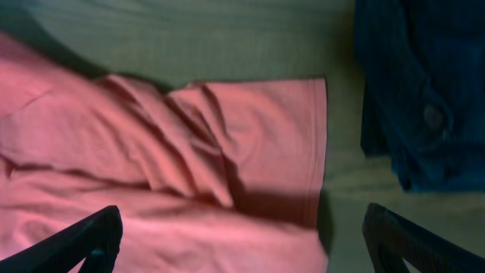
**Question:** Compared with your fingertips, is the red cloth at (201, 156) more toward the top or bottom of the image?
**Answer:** Top

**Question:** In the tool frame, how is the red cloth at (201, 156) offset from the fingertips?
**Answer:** 4.5 cm left, 6.7 cm down, 17.2 cm forward

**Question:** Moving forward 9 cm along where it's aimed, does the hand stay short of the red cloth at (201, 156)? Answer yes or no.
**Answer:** Yes

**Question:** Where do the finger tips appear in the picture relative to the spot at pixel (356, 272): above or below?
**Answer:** Above

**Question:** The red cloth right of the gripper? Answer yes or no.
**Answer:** No

